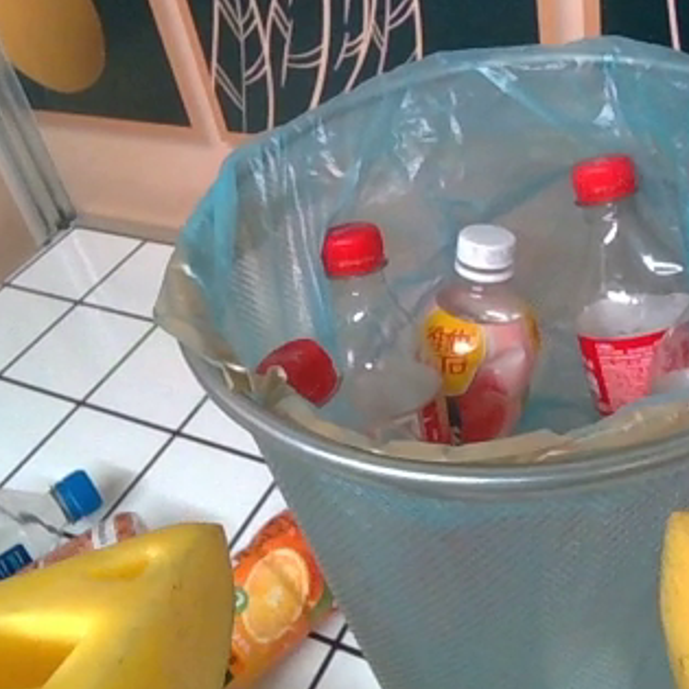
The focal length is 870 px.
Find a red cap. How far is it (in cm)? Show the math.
Position in the image: (602, 180)
Edges: (573, 185), (635, 173)
Apparent span = sqrt((635 - 573)^2 + (185 - 173)^2) = 63 px
Physical span: about 3.0 cm
Depth = focal length * physical span / apparent span = 870 * 3.0 / 63 = 41.4 cm
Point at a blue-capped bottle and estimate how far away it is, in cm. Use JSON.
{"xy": [9, 530], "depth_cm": 57.1}
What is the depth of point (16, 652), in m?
0.071
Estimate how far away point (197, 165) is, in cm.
83.5
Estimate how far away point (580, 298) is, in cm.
44.5
